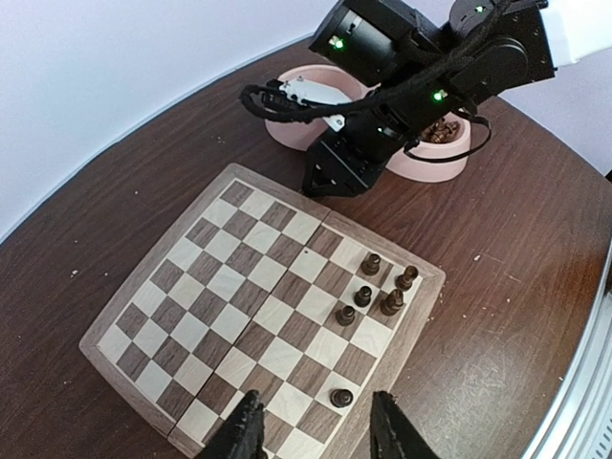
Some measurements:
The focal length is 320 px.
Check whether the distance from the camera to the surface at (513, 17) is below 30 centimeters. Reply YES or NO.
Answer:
YES
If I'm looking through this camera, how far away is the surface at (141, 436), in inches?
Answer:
9.9 inches
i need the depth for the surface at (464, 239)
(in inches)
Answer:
14.4 inches
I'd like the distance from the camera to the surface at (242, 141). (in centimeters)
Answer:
44.2 centimeters
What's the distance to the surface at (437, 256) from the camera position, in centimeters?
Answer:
35.4 centimeters
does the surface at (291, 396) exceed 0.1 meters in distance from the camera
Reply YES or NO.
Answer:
YES
